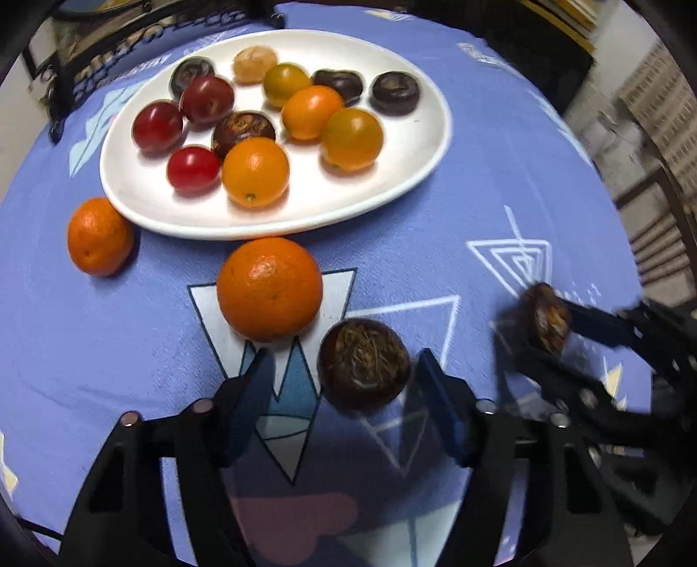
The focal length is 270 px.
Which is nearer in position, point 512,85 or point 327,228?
point 327,228

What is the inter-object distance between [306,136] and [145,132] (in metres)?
0.11

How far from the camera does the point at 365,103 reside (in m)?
0.18

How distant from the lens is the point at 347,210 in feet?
0.36

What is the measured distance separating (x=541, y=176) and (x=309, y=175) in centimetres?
21.8

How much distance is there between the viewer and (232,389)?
3.23 inches

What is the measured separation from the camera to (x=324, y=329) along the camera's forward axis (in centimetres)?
12.9

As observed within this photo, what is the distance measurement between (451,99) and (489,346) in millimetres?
238

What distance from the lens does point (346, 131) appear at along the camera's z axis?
0.12 m

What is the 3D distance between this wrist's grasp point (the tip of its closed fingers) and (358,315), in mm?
22

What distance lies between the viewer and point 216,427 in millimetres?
67

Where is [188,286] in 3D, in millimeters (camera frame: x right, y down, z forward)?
(-84, 0, 126)

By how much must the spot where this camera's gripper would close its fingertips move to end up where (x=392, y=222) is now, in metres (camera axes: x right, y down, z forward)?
(0.028, -0.072, 0.021)

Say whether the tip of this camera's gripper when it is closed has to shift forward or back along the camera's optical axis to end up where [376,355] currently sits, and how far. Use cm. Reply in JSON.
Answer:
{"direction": "back", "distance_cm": 2.5}

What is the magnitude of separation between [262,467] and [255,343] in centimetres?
6.2

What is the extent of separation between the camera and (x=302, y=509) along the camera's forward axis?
0.10 m

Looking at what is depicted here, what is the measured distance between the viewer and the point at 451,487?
10.6 centimetres

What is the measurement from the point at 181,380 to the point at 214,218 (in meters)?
0.09

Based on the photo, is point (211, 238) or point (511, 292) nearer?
point (211, 238)

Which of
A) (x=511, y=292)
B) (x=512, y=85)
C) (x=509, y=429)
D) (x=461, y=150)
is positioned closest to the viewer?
(x=509, y=429)

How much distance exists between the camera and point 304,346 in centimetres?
12.5

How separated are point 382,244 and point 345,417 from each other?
93mm

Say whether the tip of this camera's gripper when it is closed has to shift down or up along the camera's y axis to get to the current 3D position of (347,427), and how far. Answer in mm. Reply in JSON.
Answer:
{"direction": "down", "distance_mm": 32}

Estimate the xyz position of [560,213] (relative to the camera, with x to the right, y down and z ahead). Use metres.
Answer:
(0.198, -0.067, 0.179)

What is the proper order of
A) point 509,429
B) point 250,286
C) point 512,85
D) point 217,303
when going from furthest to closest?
1. point 512,85
2. point 217,303
3. point 250,286
4. point 509,429

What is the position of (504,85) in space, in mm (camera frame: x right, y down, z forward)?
(224, -282, 244)
